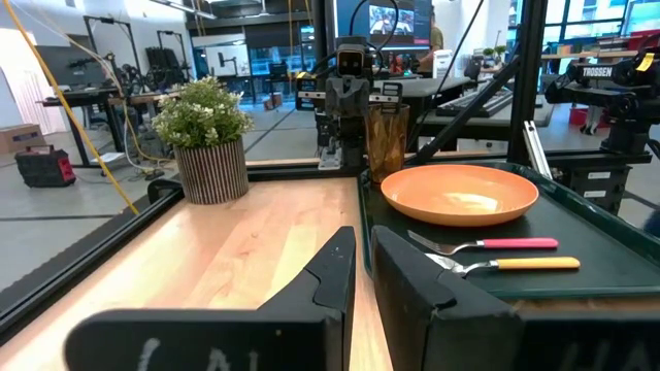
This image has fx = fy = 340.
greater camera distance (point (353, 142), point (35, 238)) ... point (35, 238)
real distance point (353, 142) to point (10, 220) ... 11.6 feet
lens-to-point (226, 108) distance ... 2.0 feet
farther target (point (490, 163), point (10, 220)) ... point (10, 220)
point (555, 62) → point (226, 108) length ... 16.9 feet
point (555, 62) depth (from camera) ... 14.4 feet
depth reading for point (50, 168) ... 11.6 feet
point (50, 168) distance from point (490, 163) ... 14.4 feet
